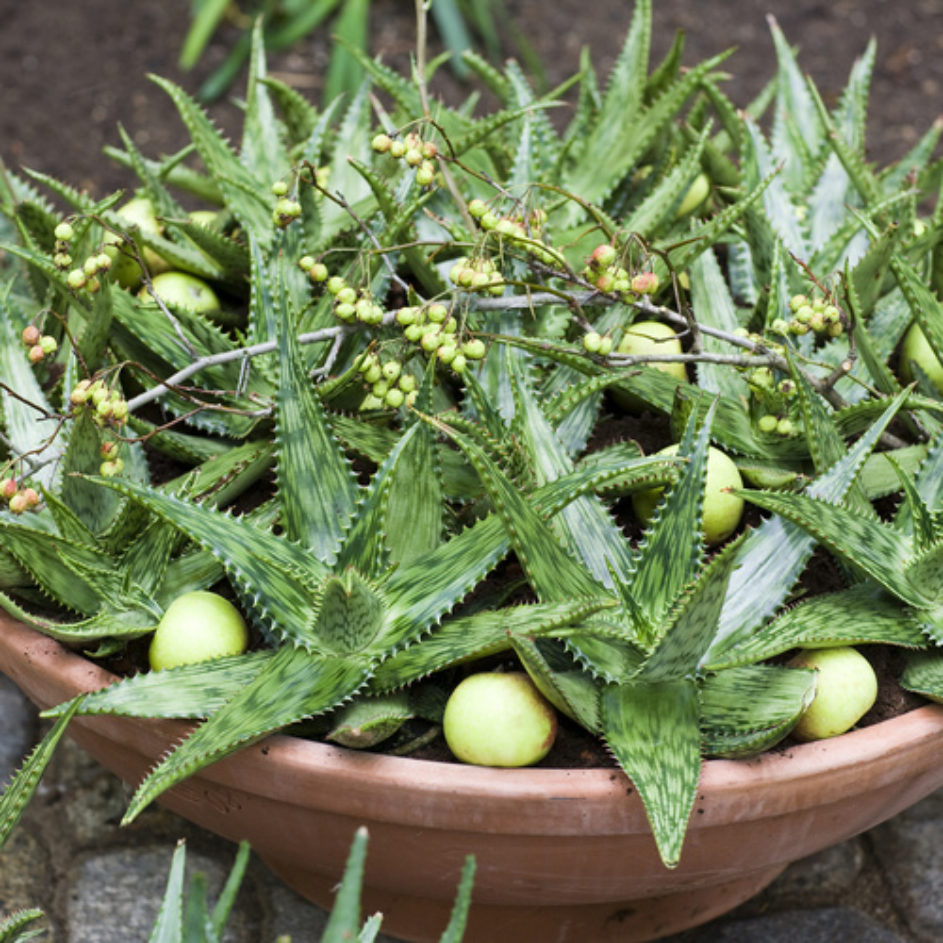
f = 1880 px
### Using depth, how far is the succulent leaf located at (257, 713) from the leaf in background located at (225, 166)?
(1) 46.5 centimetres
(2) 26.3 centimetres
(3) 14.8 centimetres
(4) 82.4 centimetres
1

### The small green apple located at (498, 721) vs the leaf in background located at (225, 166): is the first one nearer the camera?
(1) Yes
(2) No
1

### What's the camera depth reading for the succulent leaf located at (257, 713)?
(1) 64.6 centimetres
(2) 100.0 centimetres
2

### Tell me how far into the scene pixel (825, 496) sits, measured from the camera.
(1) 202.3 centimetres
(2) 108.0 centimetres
2

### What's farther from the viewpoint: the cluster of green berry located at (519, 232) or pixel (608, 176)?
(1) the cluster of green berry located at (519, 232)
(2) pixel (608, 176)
2

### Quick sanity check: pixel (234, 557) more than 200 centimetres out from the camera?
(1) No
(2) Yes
1

